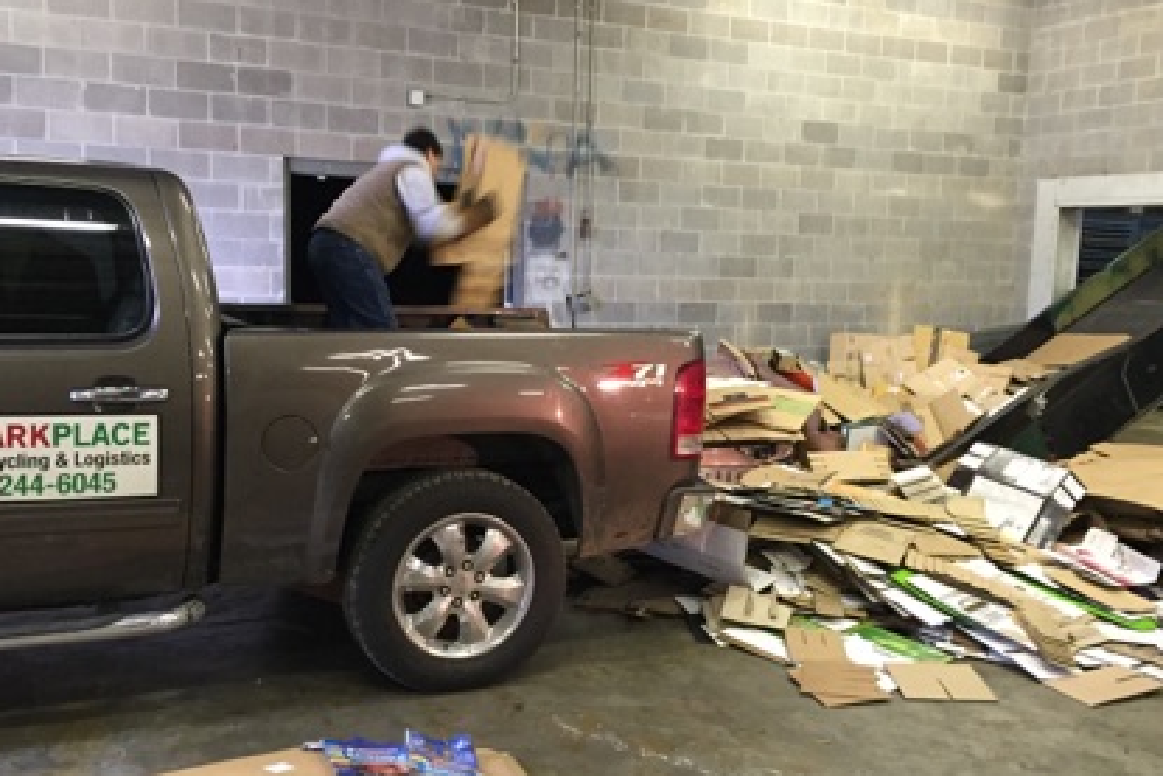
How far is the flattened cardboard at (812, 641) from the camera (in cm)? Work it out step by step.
Endpoints: (785, 644), (843, 641)
Actual span ~ 25.5 cm
Span in pixels = sqrt((843 - 785)**2 + (644 - 641)**2) = 58 px
Focal length ~ 1080 px
Depth = focal length * actual span / span in pixels = 1080 * 25.5 / 58 = 474.8 cm
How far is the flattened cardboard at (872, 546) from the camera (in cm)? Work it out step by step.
Endpoints: (838, 531), (907, 551)
Actual span ~ 35.5 cm
Span in pixels = sqrt((907 - 838)**2 + (551 - 531)**2) = 72 px
Depth = focal length * actual span / span in pixels = 1080 * 35.5 / 72 = 532.5 cm
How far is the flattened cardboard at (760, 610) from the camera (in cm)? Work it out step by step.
Endpoints: (721, 602), (791, 616)
Actual span ~ 33.3 cm
Span in pixels = sqrt((791 - 721)**2 + (616 - 602)**2) = 71 px
Depth = focal length * actual span / span in pixels = 1080 * 33.3 / 71 = 506.5 cm
